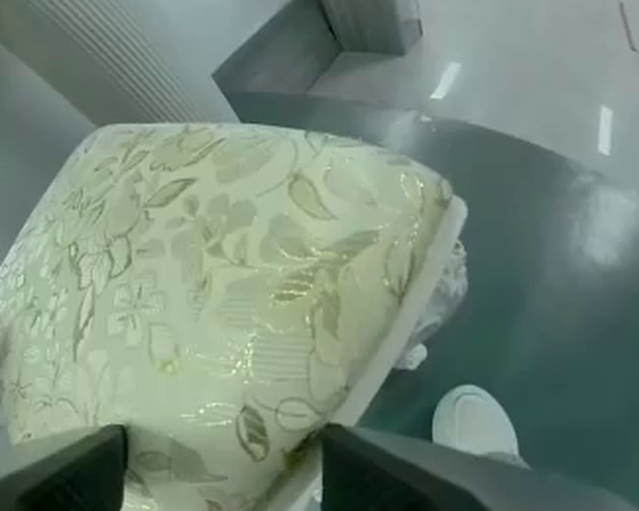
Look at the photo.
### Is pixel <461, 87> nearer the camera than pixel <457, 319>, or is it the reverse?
pixel <457, 319>

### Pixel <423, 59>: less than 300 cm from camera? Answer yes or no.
yes

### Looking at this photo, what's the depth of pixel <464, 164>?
60.1 cm

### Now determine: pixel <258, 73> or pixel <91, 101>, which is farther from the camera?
pixel <258, 73>

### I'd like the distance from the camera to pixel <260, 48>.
108.9 cm

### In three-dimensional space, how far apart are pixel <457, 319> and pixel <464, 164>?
31.2 cm

